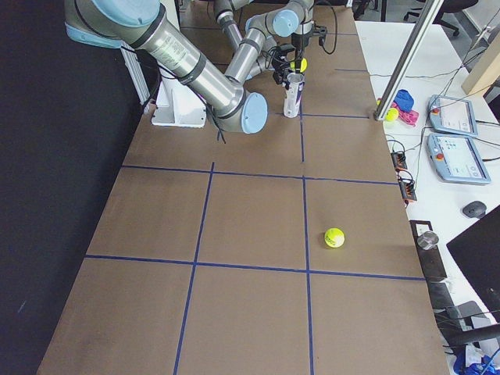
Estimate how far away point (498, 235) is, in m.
0.80
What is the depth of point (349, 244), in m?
1.07
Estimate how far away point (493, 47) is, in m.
1.54
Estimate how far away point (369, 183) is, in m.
1.22
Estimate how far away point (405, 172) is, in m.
1.37
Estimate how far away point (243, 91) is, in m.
0.81
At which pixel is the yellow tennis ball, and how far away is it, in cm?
(334, 237), 101.4 cm
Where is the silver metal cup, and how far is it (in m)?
(427, 240), 1.088 m
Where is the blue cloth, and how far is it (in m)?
(403, 98), 1.681 m
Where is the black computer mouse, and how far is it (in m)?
(475, 208), 1.245 m
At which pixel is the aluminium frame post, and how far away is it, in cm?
(423, 29), 105.9 cm
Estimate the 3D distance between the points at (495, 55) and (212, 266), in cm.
180.4
